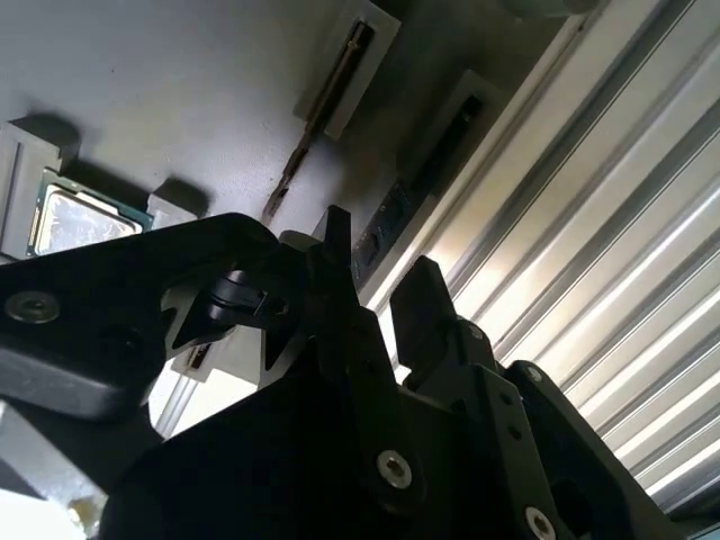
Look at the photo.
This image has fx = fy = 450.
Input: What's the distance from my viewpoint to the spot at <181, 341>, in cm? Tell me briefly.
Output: About 8.9 cm.
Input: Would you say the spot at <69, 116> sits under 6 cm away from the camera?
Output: no
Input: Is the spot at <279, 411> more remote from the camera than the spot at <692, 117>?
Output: no
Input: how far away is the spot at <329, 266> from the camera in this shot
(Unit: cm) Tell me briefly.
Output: The depth is 11.4 cm.
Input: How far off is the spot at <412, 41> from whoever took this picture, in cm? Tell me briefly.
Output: Maybe 13.6 cm.
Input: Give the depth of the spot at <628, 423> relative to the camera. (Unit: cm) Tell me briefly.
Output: The camera is 22.6 cm from the spot at <628, 423>.
